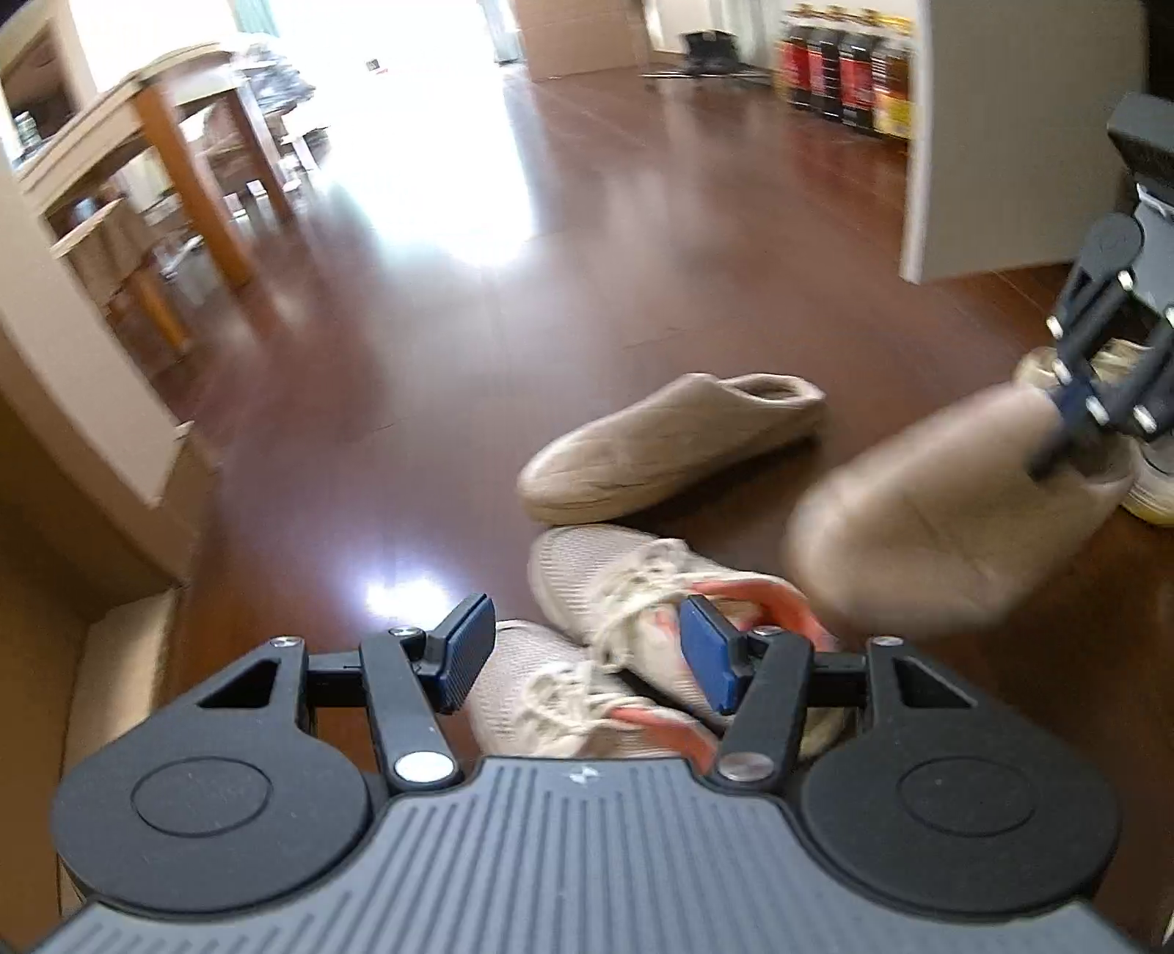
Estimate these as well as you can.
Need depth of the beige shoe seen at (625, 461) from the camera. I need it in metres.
0.418m
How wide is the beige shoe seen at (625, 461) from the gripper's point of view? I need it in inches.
3.1in
